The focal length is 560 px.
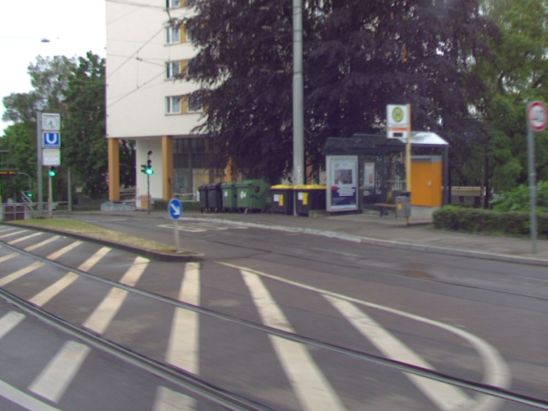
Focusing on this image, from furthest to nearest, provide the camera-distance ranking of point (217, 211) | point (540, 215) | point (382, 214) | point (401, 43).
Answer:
point (217, 211) → point (401, 43) → point (382, 214) → point (540, 215)

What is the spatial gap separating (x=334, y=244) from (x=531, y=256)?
390cm

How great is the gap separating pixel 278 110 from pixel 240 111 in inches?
78.2

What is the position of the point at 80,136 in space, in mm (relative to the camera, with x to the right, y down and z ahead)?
(-19223, -6773, 57049)

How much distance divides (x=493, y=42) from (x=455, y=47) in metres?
1.66

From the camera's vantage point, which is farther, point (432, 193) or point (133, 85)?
point (133, 85)

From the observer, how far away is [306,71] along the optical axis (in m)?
22.9

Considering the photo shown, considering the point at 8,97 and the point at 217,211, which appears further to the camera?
the point at 8,97

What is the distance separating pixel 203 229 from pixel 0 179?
33.0 m

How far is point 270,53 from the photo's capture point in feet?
77.5

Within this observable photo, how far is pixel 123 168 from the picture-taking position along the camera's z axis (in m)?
59.5

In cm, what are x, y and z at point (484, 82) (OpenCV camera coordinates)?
(1021, -577, 2637)

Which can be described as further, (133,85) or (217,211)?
(133,85)

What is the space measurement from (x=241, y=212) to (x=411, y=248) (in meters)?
10.4

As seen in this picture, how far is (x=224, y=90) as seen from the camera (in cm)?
2940

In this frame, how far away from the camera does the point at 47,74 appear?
6839cm

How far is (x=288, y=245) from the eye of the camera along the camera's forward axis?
11978 mm

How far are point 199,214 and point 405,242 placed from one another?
37.4 feet

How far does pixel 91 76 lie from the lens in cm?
5805

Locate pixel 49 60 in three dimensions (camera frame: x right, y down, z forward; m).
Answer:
(-28.49, -18.03, 72.44)

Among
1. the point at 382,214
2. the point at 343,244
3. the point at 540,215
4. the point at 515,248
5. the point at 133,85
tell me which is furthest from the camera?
the point at 133,85

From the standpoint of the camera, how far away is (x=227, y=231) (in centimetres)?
1512

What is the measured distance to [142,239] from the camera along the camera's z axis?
465 inches
